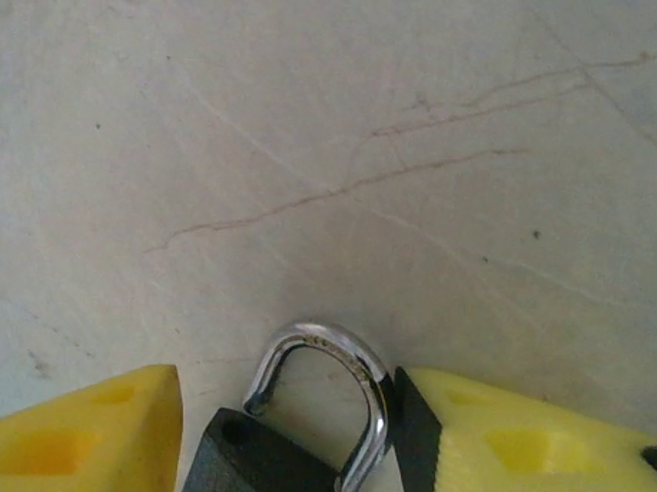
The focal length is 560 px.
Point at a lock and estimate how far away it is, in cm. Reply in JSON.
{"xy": [249, 476], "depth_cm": 9.5}
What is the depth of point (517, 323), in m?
0.081
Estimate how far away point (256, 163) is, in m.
0.096
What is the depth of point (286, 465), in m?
0.098
